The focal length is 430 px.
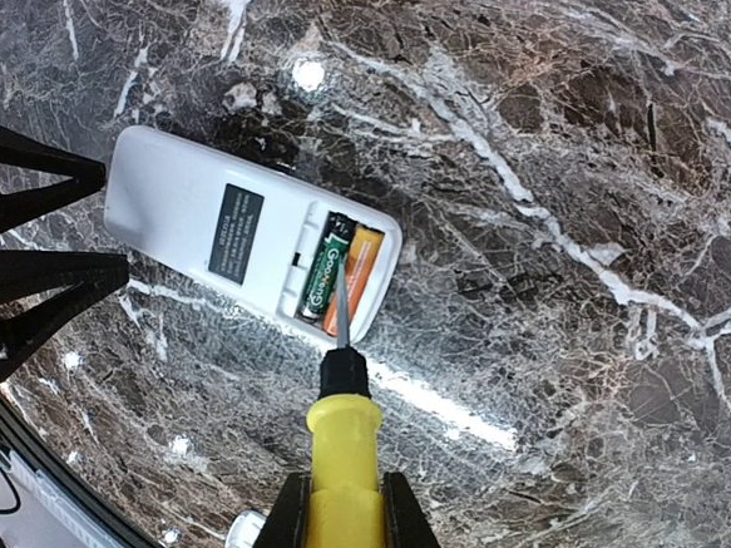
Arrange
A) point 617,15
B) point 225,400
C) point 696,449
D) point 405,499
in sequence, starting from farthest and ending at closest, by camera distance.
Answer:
point 225,400 > point 696,449 > point 617,15 > point 405,499

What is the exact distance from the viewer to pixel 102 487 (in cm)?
27.5

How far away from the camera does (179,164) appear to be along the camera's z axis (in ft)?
0.52

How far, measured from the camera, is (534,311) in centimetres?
15.3

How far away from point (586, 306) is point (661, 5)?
0.389 feet

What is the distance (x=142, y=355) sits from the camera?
217 millimetres

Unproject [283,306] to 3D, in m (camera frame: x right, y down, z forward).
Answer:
(-0.031, 0.013, 0.163)

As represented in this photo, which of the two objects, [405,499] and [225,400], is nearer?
[405,499]

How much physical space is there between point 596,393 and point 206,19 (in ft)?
0.76

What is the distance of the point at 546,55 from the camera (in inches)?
5.10

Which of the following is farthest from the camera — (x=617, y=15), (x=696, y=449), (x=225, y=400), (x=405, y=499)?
(x=225, y=400)

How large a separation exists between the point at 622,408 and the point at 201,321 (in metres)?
0.20

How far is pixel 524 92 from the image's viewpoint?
5.32 inches

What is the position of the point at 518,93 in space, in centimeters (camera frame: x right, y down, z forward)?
(5.4, -6.3, 13.6)

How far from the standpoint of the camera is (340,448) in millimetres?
89

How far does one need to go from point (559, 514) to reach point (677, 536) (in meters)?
0.07

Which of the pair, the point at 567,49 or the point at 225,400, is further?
the point at 225,400

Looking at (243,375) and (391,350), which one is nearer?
(391,350)

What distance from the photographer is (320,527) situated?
7.1 cm

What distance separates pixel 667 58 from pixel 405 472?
0.671 ft

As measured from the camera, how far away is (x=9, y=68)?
0.673 feet

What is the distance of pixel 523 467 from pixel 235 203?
16.4 centimetres

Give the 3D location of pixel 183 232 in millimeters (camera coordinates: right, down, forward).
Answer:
(-75, -17, 166)
